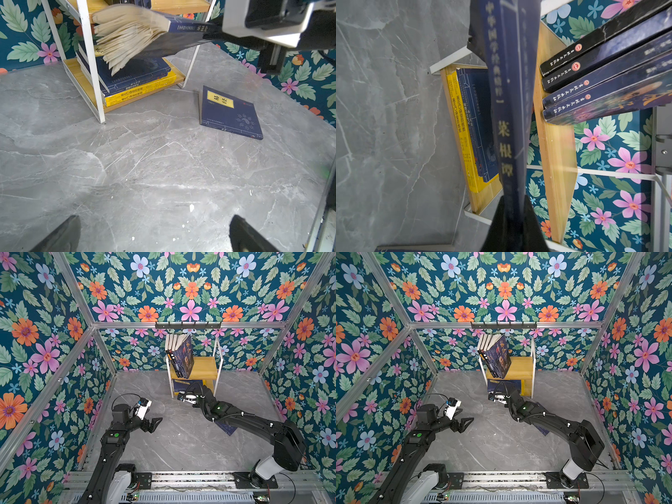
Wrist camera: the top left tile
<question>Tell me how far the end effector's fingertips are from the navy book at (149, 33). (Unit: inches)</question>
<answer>6.7 in</answer>
